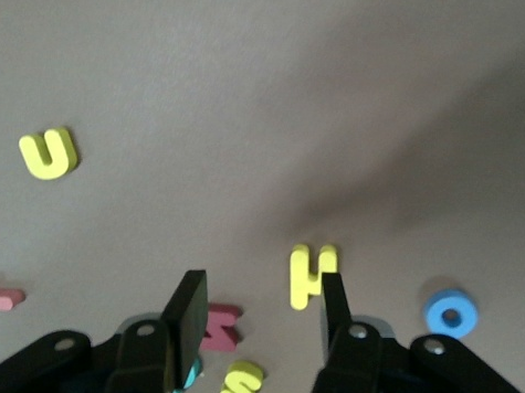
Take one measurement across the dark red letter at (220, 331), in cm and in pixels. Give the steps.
Physical size ~ 2.6 cm
Edges: (218, 351), (225, 305)
Size in the image = sqrt((225 - 218)**2 + (351 - 305)**2) = 47 px
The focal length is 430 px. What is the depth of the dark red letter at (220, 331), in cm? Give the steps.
Distance = focal length * physical size / size in the image = 430 * 2.6 / 47 = 23.8 cm
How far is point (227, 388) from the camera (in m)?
0.239
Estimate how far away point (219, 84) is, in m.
0.211
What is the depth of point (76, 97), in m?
0.218
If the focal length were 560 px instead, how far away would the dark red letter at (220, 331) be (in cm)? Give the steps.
Distance = focal length * physical size / size in the image = 560 * 2.6 / 47 = 31.0 cm
